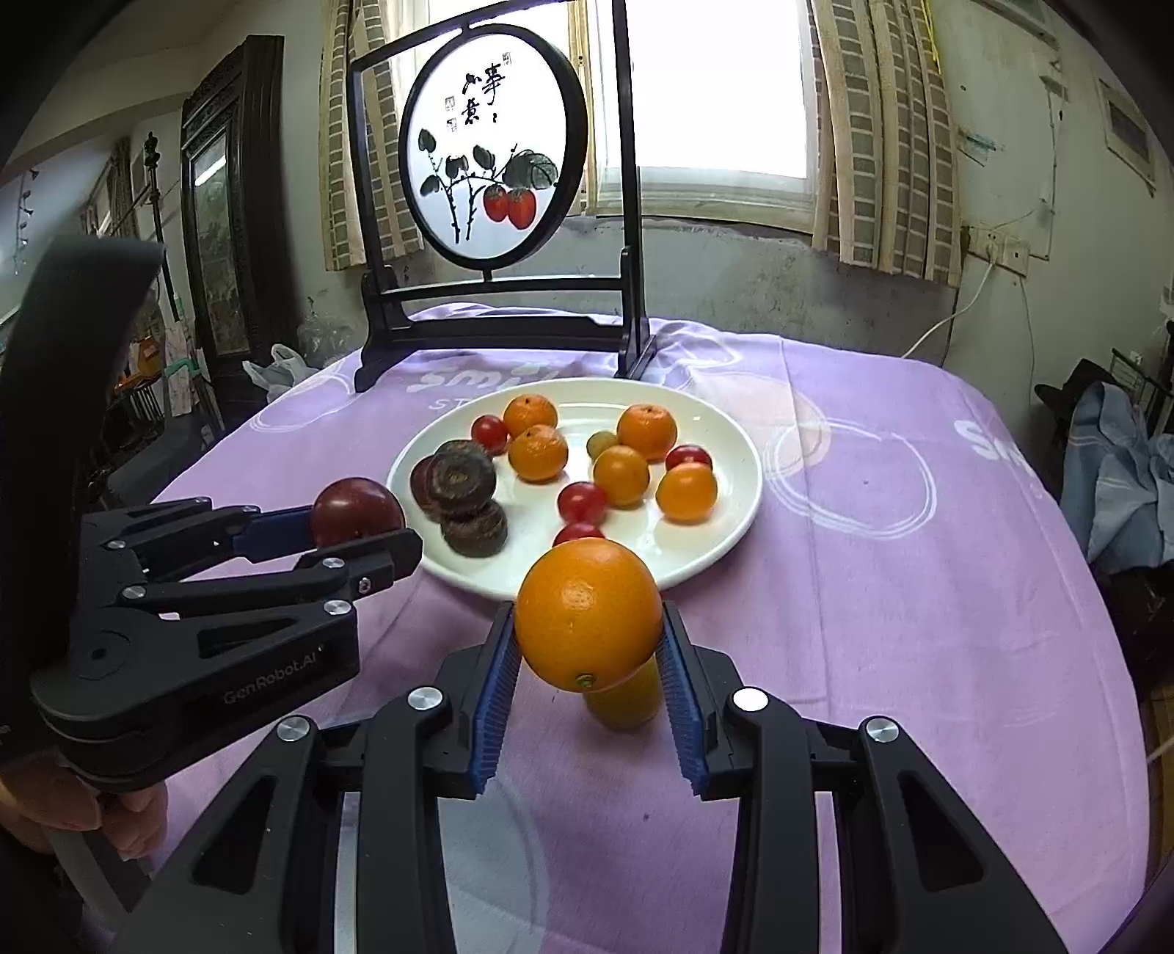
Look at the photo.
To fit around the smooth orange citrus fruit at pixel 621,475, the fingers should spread 1.3 in.
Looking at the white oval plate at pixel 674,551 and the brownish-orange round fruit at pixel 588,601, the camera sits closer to the brownish-orange round fruit.
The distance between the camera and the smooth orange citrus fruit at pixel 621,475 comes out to 11.2 in.
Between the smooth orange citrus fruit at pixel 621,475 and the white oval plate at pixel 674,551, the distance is 2.3 in.
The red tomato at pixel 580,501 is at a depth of 10.7 in.
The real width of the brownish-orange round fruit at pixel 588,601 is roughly 1.4 in.
